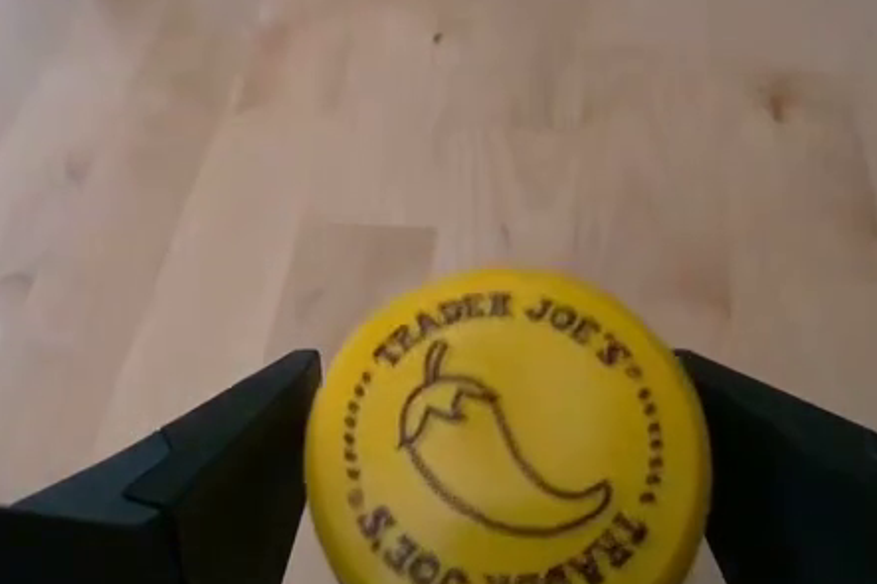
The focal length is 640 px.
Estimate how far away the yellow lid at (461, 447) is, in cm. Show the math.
Physical size: about 4.5 cm
Edge pixels: (307, 447), (707, 447)
Size in pixels = 707 - 307 = 400 px
Depth = focal length * physical size / size in pixels = 640 * 4.5 / 400 = 7.2 cm
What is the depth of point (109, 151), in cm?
25.4
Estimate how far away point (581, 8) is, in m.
0.26
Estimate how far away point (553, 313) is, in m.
0.08
